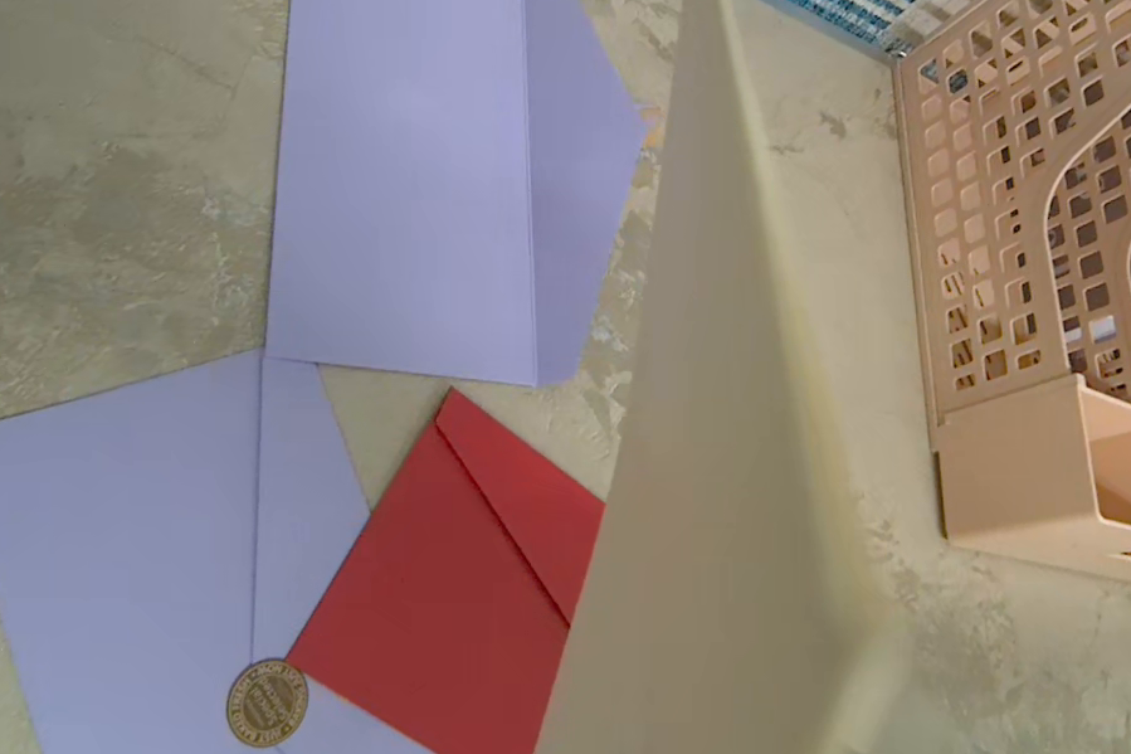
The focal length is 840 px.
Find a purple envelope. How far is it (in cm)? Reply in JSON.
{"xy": [462, 122], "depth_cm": 38.3}
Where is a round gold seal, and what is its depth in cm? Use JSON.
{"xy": [269, 694], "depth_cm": 27.4}
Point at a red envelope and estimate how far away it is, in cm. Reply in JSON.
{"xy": [437, 631], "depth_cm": 30.8}
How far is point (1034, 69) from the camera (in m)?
0.492
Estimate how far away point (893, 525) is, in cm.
45.3
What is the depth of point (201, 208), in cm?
31.1
